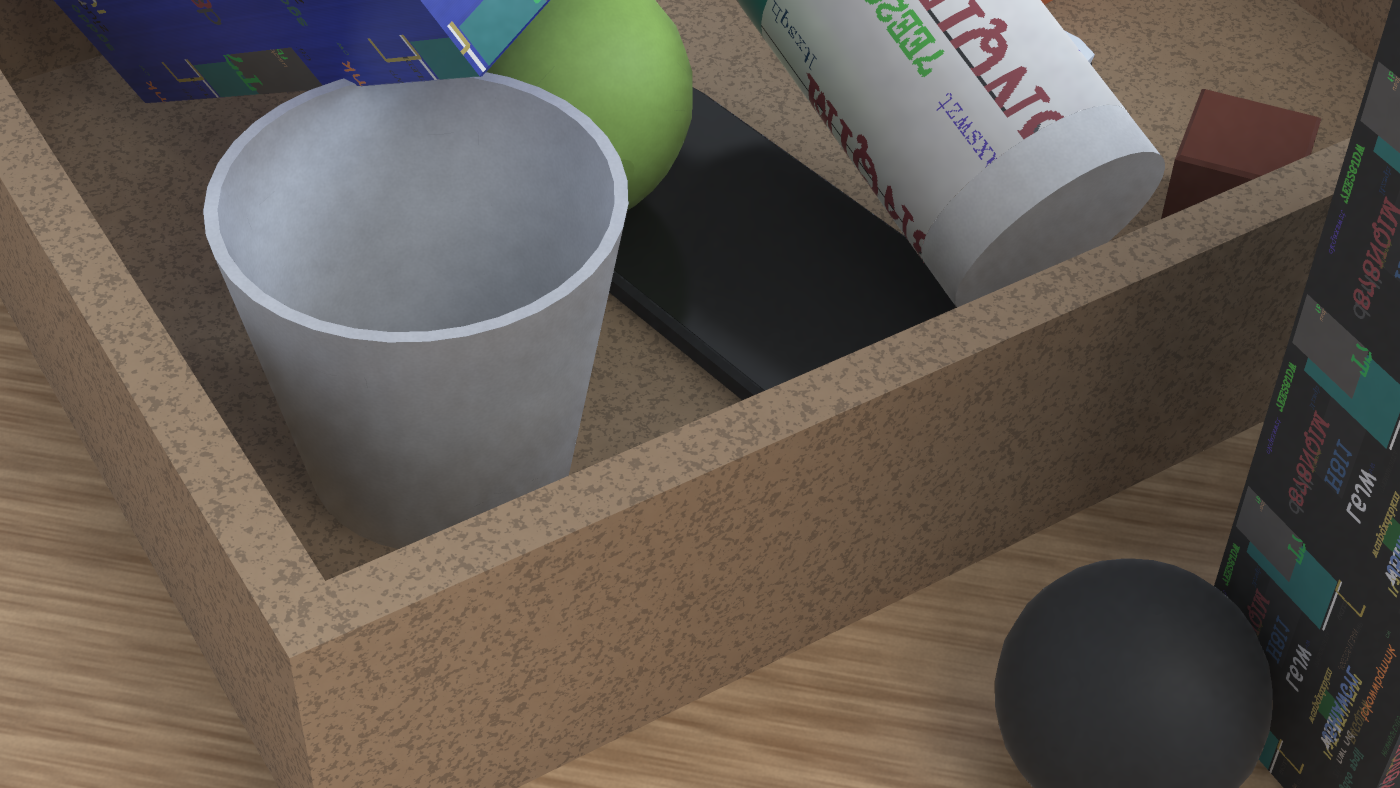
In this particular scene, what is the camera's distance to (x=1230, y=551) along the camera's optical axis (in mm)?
452

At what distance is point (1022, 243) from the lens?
0.520m

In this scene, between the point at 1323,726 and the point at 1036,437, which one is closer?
the point at 1323,726

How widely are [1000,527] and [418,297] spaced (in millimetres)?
153

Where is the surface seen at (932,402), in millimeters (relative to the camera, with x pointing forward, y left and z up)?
(453, -49, -2)

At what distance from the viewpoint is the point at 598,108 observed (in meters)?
0.523

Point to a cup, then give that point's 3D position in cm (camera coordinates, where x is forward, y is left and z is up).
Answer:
(420, 255), at (52.4, 6.8, 3.4)

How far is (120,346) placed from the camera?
44.6 cm

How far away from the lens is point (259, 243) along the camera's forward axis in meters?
0.487

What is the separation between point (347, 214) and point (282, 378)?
0.061 metres

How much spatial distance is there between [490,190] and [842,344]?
98mm

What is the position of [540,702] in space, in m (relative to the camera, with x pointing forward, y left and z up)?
(0.445, 0.033, -0.064)

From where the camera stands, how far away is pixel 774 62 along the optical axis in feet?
2.093

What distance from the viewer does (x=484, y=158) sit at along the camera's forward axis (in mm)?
507

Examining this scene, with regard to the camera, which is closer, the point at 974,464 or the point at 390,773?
the point at 390,773

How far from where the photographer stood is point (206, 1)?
0.507 meters

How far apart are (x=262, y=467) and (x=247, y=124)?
0.439ft

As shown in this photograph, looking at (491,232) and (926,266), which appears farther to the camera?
(926,266)
